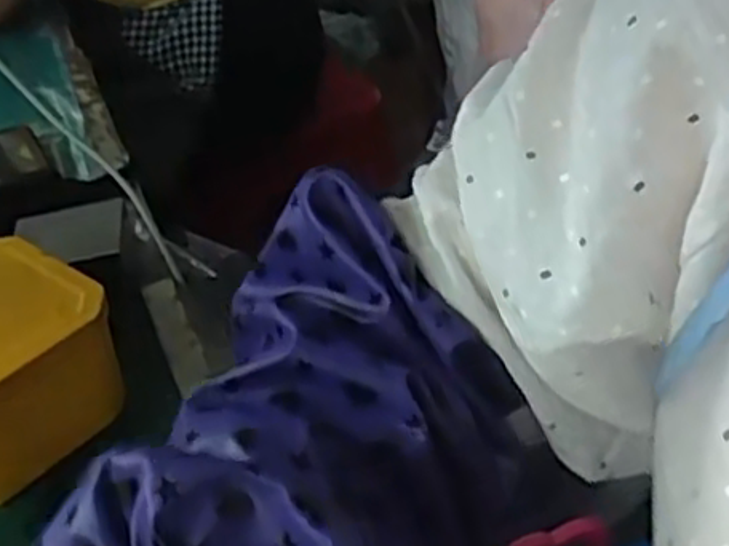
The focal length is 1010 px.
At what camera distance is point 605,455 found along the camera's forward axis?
36.7 cm

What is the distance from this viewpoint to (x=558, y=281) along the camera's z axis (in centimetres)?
27.4

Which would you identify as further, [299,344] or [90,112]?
[90,112]

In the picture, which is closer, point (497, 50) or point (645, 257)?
point (645, 257)

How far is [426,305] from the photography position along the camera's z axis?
12.55 inches

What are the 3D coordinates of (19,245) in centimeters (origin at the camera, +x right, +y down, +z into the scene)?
(-17.0, -1.4, 48.9)

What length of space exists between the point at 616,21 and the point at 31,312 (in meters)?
0.303

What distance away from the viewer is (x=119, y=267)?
1.787 feet

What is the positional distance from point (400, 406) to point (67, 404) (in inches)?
8.02

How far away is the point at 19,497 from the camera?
1.454ft

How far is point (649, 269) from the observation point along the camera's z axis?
0.272 meters

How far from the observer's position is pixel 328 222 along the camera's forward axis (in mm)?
334

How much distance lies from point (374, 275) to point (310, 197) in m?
0.036

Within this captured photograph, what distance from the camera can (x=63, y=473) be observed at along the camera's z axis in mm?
451

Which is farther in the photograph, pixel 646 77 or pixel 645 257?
pixel 645 257

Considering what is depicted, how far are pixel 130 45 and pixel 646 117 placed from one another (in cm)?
85.0

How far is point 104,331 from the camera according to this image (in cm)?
45.6

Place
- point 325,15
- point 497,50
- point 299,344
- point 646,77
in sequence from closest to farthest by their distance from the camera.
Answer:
point 646,77 → point 299,344 → point 497,50 → point 325,15

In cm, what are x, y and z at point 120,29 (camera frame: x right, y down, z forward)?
(-24.9, -24.9, 100.1)

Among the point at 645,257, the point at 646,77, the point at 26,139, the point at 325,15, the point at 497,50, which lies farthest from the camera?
the point at 325,15

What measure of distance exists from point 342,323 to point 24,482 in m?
0.207

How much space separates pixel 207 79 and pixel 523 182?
79.3cm

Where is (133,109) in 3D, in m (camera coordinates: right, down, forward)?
(-0.240, -0.171, 1.027)
